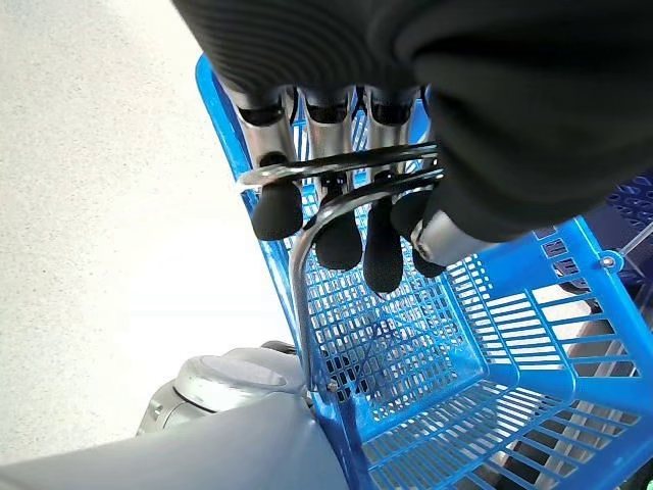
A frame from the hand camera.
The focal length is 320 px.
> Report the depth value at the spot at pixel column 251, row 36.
about 67 millimetres
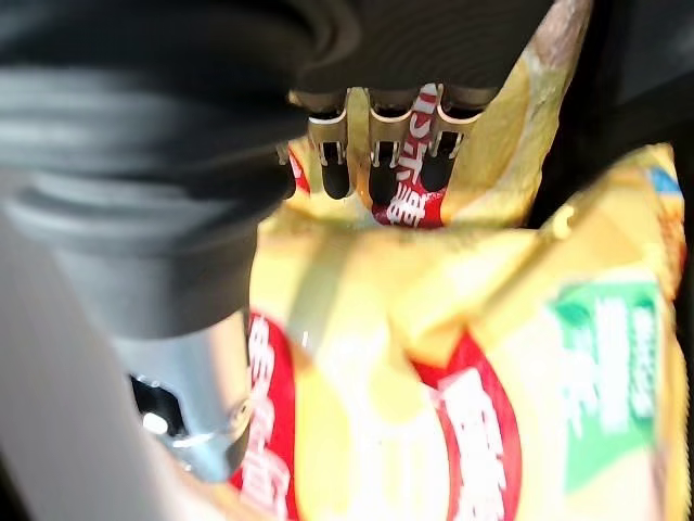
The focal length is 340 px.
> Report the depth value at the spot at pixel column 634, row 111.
about 153 millimetres
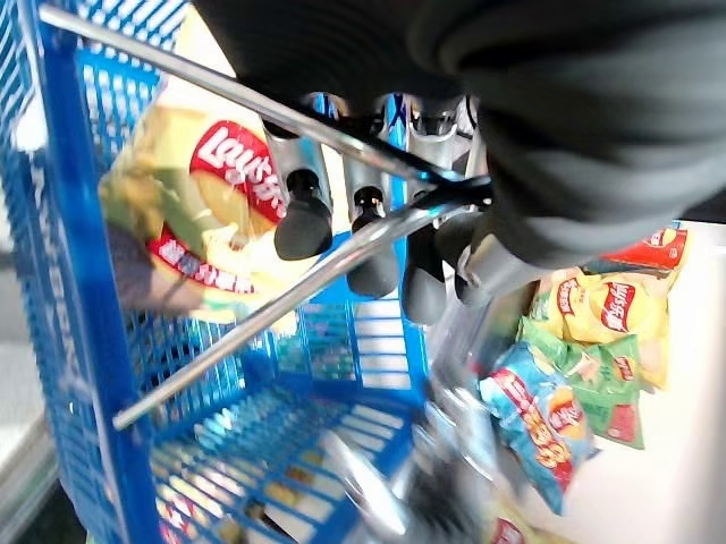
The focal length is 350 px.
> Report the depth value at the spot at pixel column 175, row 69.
about 94 millimetres
